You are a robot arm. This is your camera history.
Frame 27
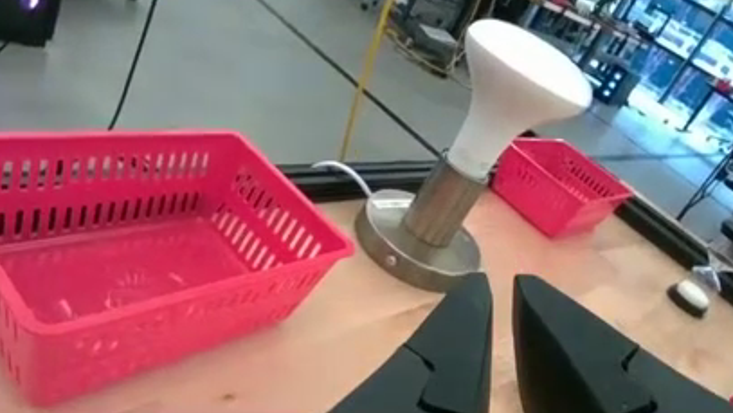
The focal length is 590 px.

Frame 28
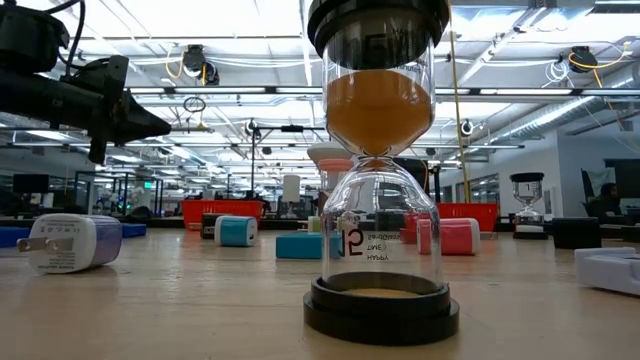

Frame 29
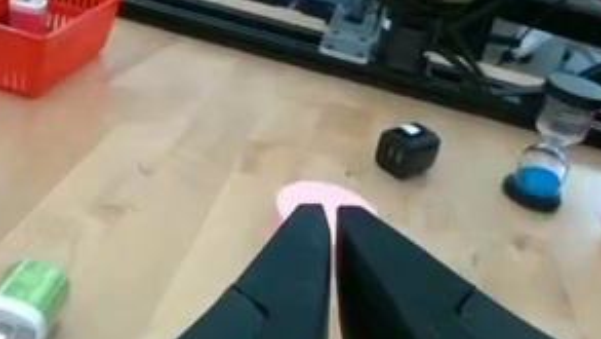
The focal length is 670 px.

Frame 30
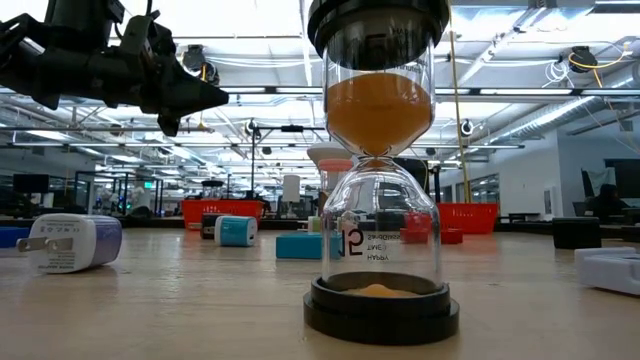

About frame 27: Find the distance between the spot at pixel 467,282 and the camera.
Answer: Measured from the camera, the spot at pixel 467,282 is 10.1 cm away.
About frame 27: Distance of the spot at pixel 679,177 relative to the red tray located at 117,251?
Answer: The distance of the red tray located at 117,251 from the spot at pixel 679,177 is about 484.5 cm.
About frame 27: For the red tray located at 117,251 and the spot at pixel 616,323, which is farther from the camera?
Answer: Given the red tray located at 117,251 and the spot at pixel 616,323, the farther one from the lens is the spot at pixel 616,323.
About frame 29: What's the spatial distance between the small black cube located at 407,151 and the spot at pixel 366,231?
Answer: Between the small black cube located at 407,151 and the spot at pixel 366,231, the distance is 42.0 cm.
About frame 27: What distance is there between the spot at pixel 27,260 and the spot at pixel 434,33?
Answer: distance from the spot at pixel 27,260 to the spot at pixel 434,33 is roughly 456.3 cm
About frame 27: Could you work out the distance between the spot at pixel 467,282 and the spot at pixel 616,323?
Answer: The distance separating the spot at pixel 467,282 and the spot at pixel 616,323 is roughly 44.0 cm.
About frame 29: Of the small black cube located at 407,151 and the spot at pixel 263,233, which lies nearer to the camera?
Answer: Depth-wise, of the small black cube located at 407,151 and the spot at pixel 263,233, the nearer is the spot at pixel 263,233.
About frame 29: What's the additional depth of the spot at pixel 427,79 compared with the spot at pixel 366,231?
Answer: Seen from the camera, the spot at pixel 427,79 lies further off than the spot at pixel 366,231 by about 57.9 cm.
